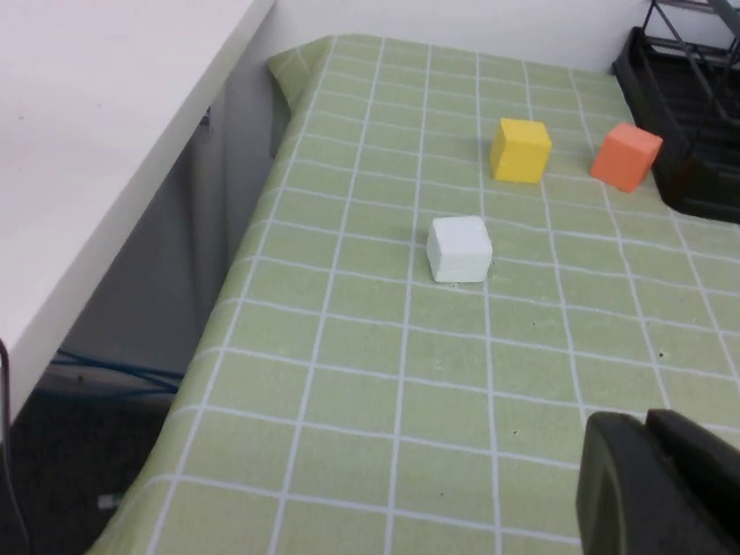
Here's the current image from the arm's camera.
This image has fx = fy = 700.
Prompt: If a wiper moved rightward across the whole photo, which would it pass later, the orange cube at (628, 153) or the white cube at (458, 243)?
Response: the orange cube

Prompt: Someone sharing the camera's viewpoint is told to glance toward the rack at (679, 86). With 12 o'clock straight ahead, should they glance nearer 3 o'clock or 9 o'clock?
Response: 3 o'clock

